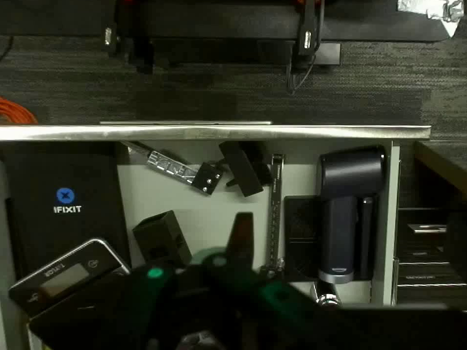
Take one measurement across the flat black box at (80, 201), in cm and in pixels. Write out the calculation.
Actual size ≈ 14.1 cm
Opposite edges: (7, 211), (120, 197)
Apparent size = √((120 - 7)² + (211 - 197)²) = 114 px
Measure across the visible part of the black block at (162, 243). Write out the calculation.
Actual size ≈ 5.6 cm
Opposite edges: (141, 252), (182, 235)
Apparent size = √((182 - 141)² + (252 - 235)²) = 44 px
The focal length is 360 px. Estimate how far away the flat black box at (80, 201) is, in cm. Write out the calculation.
Distance = focal length × actual size / apparent size = 360 × 14.1 / 114 = 44.5 cm
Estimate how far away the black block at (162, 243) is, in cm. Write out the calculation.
Distance = focal length × actual size / apparent size = 360 × 5.6 / 44 = 45.8 cm
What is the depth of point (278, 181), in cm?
49.4
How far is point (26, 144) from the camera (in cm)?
43.8
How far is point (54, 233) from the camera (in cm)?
46.9
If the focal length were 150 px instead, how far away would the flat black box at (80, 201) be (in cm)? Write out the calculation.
Distance = focal length × actual size / apparent size = 150 × 14.1 / 114 = 18.6 cm
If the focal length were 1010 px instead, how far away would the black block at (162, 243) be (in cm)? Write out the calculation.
Distance = focal length × actual size / apparent size = 1010 × 5.6 / 44 = 128.5 cm
